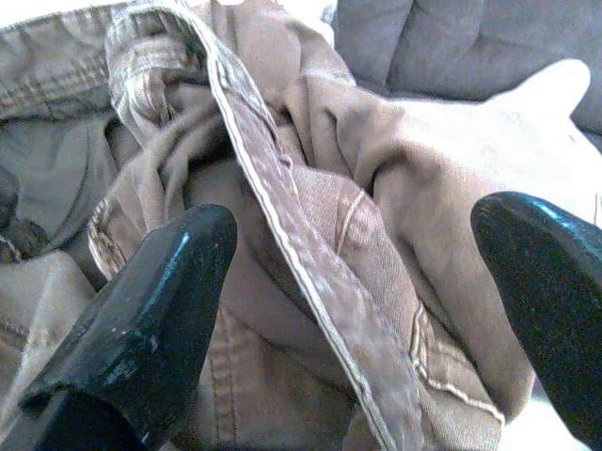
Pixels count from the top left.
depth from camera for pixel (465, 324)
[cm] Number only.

12.5

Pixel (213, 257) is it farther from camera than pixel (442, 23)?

No.

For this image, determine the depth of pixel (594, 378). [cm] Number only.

6.5

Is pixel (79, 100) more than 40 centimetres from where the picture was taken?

No.

